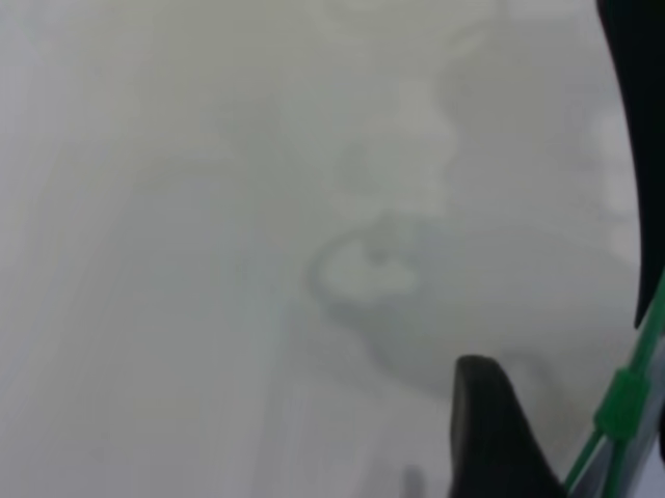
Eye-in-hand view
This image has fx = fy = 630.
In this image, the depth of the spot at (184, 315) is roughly 0.294 m.
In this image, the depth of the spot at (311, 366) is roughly 0.273 m.
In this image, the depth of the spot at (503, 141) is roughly 0.320 m.
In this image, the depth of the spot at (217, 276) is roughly 0.302 m.
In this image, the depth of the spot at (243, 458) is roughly 0.256 m.
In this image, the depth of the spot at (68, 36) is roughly 0.391 m.
